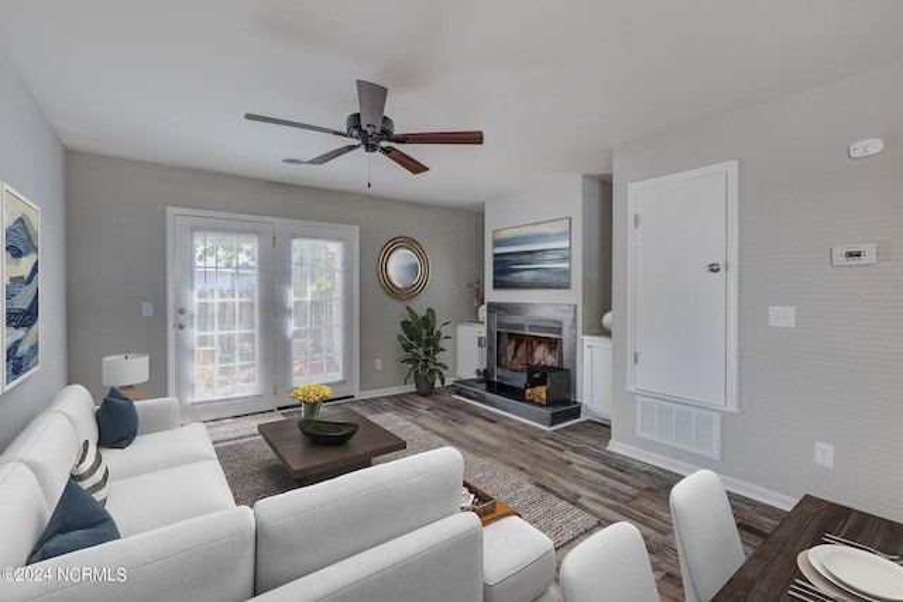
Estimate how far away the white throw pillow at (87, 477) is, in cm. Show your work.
Edge pixels: (85, 439), (104, 506)
Actual span ≈ 29.5 cm
Span in the image = sqrt((104 - 85)^2 + (506 - 439)^2) = 70 px
Focal length ≈ 420 px
Distance from the camera = focal length * actual span / span in the image = 420 * 29.5 / 70 = 177.0 cm
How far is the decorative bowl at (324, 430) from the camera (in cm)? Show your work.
Edge pixels: (298, 427), (358, 429)
Actual span ≈ 38.0 cm
Span in the image = sqrt((358 - 298)^2 + (429 - 427)^2) = 60 px
Distance from the camera = focal length * actual span / span in the image = 420 * 38.0 / 60 = 266.0 cm
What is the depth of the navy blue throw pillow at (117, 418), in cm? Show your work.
Edge pixels: (115, 387), (115, 449)
Actual span ≈ 35.9 cm
Span in the image = 449 - 387 = 62 px
Distance from the camera = focal length * actual span / span in the image = 420 * 35.9 / 62 = 243.2 cm
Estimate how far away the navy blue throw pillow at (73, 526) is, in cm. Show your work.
Edge pixels: (72, 478), (28, 564)
Actual span ≈ 27.0 cm
Span in the image = sqrt((72 - 28)^2 + (564 - 478)^2) = 97 px
Distance from the camera = focal length * actual span / span in the image = 420 * 27.0 / 97 = 116.9 cm
